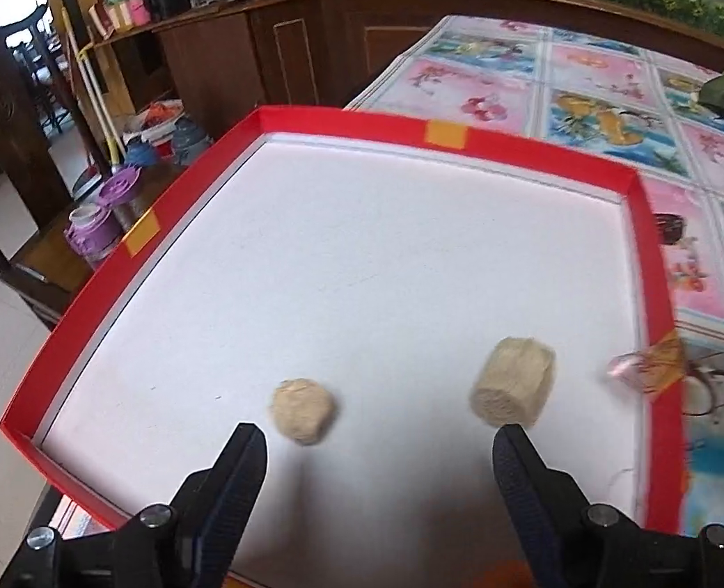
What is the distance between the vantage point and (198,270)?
0.22 metres

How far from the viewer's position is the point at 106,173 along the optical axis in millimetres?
937

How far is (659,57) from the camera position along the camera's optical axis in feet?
1.37

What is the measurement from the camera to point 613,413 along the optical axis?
14.9cm

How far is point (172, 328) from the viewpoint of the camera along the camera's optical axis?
0.631 ft

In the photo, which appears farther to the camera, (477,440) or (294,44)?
(294,44)

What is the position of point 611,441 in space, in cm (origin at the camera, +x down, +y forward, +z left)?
(5.7, 14.1, -9.8)

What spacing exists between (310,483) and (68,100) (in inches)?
43.33

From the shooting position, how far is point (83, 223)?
1.370 feet

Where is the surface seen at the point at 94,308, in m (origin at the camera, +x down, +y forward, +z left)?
(0.005, 0.184, 0.133)

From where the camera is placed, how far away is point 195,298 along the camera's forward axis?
203 mm

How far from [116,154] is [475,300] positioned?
6.635 feet

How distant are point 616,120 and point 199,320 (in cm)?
38.0

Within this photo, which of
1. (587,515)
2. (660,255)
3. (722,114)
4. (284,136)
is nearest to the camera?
(587,515)

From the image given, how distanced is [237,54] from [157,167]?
0.65 meters

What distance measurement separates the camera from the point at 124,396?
169 millimetres

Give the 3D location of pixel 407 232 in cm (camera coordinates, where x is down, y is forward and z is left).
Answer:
(-3.3, 22.3, -2.4)

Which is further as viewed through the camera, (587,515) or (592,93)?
(592,93)

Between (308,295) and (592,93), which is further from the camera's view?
(592,93)

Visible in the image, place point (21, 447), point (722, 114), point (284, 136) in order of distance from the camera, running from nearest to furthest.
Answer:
point (21, 447) → point (284, 136) → point (722, 114)

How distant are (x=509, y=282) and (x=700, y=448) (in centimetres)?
12.2

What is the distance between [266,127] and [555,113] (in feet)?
0.81

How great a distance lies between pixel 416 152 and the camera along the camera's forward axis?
268 millimetres
